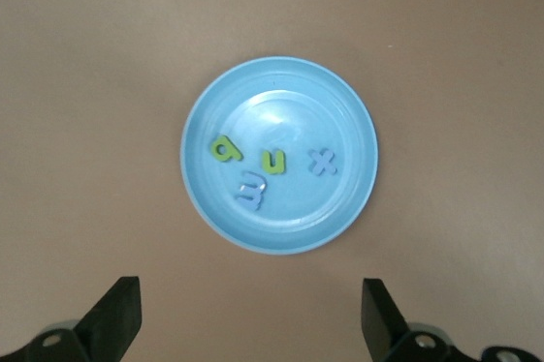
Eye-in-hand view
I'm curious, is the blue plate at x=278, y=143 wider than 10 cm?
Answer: yes
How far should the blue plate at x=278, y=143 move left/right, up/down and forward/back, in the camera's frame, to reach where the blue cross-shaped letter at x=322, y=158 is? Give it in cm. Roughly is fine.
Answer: 5 cm to the right / 2 cm down / 1 cm back
